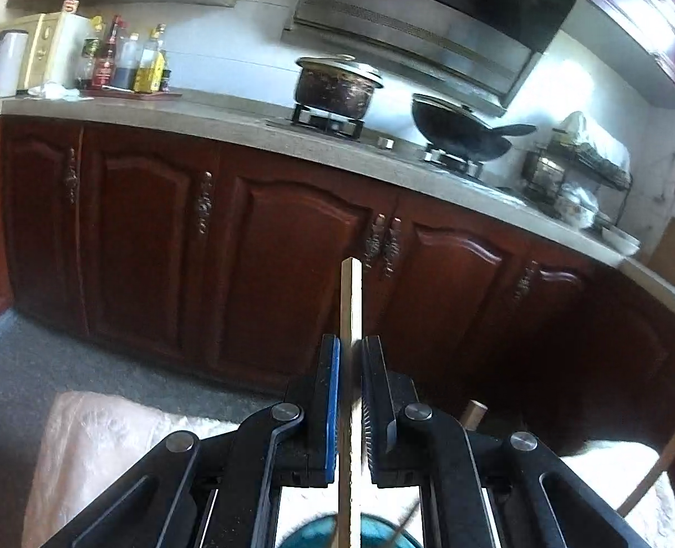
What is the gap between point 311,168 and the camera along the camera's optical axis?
69.2 centimetres

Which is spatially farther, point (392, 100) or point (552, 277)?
point (392, 100)

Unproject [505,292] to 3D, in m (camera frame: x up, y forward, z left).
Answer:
(-0.052, 0.843, -0.450)

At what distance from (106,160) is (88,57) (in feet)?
1.706

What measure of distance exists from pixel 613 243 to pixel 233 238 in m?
1.192

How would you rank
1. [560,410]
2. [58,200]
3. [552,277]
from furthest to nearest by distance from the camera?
[560,410]
[552,277]
[58,200]

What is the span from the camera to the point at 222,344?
88.9 centimetres

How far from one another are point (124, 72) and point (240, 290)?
818mm

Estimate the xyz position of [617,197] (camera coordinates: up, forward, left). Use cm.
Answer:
(33.4, 112.0, -124.8)

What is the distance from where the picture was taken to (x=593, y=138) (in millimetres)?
959

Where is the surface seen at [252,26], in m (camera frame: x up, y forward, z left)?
(0.884, 0.969, 0.313)

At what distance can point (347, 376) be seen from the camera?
109 mm

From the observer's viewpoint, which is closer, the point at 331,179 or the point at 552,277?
the point at 331,179

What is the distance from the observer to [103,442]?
229 millimetres

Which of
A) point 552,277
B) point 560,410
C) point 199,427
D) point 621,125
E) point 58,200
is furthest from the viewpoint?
point 621,125

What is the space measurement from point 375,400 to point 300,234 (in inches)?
27.16

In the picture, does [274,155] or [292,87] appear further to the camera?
[292,87]

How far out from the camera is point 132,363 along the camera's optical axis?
3.093 feet

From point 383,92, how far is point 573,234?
2.617 feet

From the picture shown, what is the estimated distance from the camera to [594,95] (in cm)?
104.8

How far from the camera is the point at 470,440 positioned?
0.073m

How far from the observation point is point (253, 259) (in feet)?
2.559

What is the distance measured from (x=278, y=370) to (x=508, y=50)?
1.303 meters
